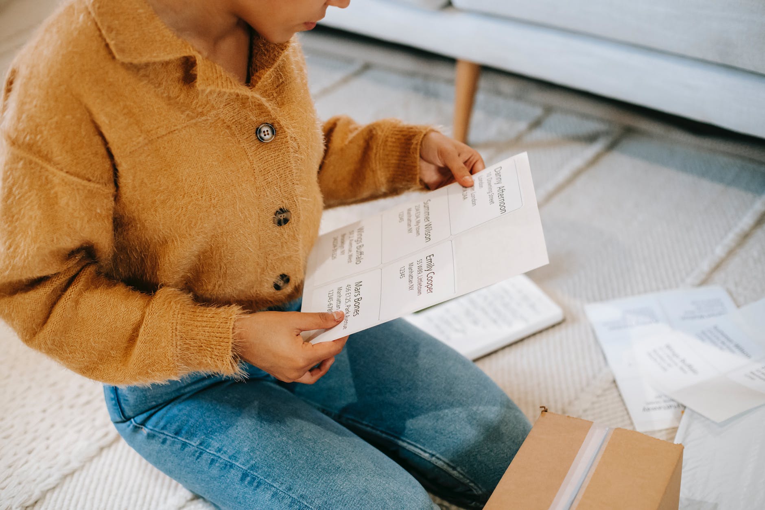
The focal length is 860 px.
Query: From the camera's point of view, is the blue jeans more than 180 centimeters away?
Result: No.
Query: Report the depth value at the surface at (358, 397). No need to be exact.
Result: 102 centimeters.
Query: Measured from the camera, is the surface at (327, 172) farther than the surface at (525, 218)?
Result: Yes.
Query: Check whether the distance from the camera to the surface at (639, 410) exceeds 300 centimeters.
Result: No.
